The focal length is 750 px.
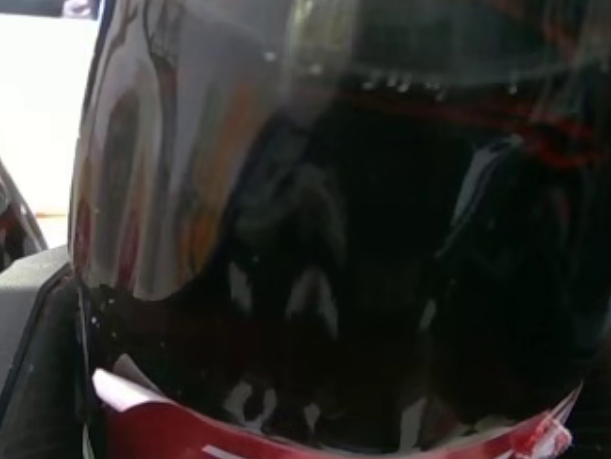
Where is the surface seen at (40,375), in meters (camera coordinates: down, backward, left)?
(0.014, -0.069, 0.025)

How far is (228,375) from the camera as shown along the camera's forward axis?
0.202 ft

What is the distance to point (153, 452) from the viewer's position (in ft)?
0.222

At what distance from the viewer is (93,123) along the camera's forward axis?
6.4 cm

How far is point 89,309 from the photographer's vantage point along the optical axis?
0.229ft

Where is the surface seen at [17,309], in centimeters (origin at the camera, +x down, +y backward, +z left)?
(0.8, -7.5, 3.0)

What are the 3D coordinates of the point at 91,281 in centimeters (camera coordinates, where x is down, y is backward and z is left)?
(0.5, -6.8, 2.0)

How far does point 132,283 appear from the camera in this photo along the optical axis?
0.063 metres

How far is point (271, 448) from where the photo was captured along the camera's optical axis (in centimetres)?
6.3

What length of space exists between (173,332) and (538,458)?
0.037m

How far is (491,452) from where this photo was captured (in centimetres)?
6.8

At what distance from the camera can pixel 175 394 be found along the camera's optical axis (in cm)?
6.4

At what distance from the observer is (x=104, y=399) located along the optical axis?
0.226 ft
